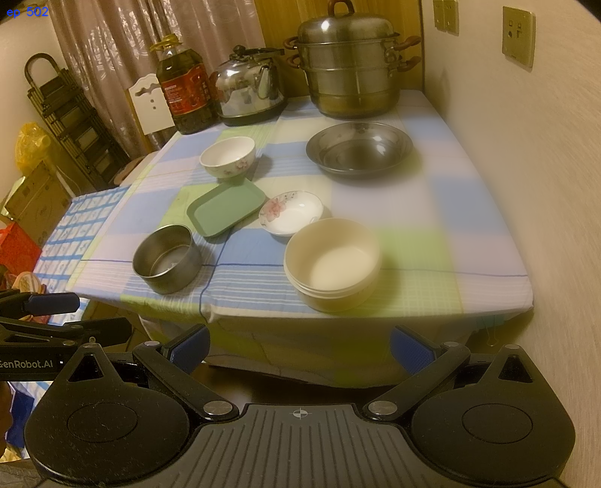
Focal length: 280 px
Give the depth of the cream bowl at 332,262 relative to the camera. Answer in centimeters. roughly 38.5cm
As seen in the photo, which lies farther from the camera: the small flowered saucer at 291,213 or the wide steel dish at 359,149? the wide steel dish
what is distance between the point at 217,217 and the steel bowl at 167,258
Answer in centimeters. roughly 12.2cm
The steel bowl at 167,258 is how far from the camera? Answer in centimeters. roughly 45.9cm
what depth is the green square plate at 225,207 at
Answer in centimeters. roughly 52.2cm
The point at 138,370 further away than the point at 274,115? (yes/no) no
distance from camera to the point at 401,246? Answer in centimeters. roughly 38.4cm
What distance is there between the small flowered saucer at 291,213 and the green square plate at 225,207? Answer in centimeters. roughly 14.0cm
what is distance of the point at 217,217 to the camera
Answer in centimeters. roughly 50.7cm
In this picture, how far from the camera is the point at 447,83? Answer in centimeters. roughly 54.6cm
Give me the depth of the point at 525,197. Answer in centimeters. roughly 31.0cm
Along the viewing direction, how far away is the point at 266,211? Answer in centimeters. roughly 46.4cm
